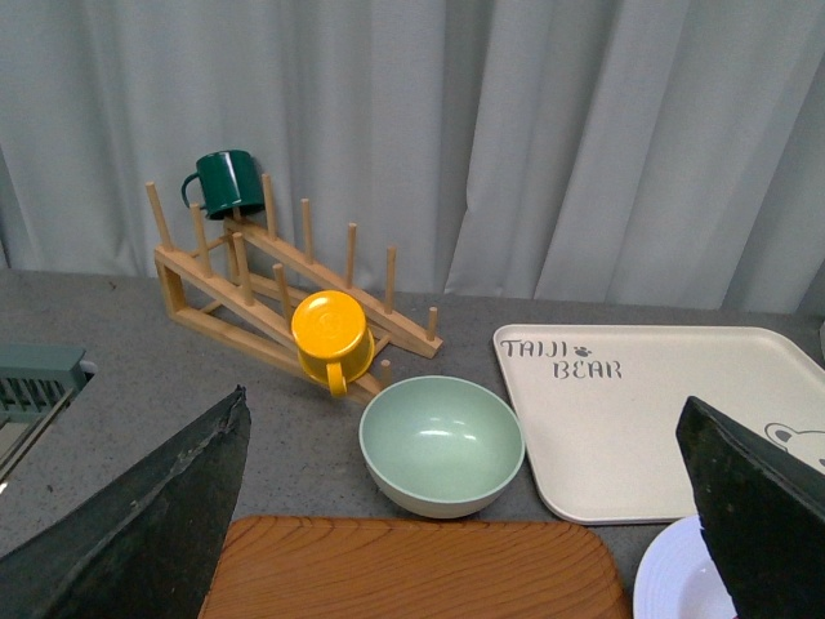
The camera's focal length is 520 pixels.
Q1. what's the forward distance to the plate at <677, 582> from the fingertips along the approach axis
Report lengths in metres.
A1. ~0.137 m

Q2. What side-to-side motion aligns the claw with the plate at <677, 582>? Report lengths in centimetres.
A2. 17.5 cm right

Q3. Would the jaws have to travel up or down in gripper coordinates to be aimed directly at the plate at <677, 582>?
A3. down

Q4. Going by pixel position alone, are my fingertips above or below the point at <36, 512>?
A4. above

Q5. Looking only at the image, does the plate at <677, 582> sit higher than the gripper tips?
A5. no

